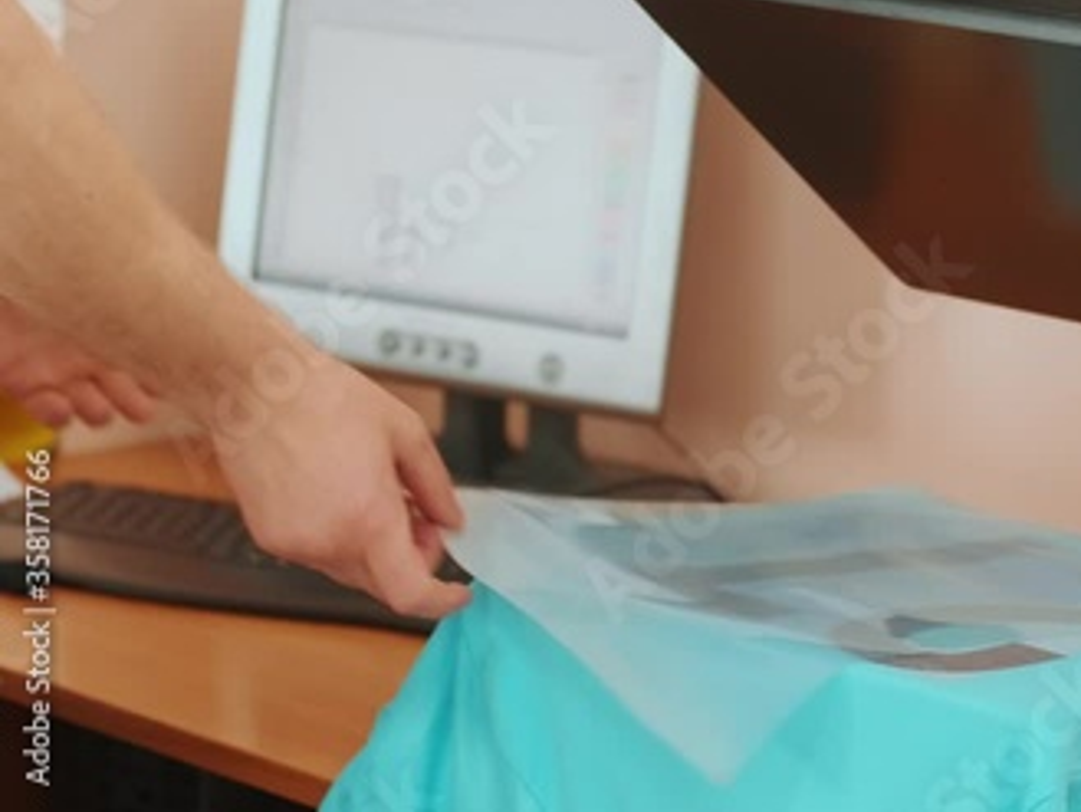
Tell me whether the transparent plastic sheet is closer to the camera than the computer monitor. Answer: yes
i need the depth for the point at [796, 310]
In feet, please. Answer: 9.6 ft
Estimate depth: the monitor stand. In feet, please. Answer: 9.8 ft
